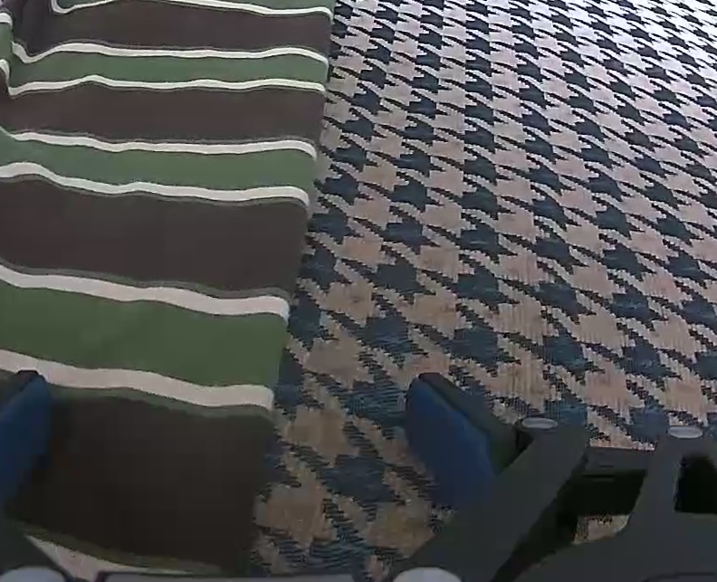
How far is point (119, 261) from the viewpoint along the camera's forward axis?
0.187m

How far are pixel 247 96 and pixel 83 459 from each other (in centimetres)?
16.8

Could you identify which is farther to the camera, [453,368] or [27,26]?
[27,26]

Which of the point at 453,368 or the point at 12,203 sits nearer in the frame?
the point at 453,368

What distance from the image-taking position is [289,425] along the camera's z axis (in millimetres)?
160

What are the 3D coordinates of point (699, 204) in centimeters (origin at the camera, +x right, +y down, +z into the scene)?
(13.6, -3.0, 24.1)

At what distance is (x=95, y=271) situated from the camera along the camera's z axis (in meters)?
0.182

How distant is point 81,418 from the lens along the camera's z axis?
14.9 centimetres

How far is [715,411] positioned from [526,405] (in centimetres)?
5.8

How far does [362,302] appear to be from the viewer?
192 mm

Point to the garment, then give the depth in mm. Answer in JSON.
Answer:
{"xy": [149, 162], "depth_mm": 225}

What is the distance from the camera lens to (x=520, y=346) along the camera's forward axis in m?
0.184

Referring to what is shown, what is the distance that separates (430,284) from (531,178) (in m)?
0.075

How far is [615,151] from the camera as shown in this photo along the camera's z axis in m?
0.266

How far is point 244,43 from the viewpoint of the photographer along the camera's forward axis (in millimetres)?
297

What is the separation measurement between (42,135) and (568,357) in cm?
20.0

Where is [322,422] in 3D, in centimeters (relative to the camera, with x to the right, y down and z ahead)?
(-0.8, 3.2, 16.2)

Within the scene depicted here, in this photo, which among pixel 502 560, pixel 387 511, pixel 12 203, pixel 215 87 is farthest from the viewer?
pixel 215 87
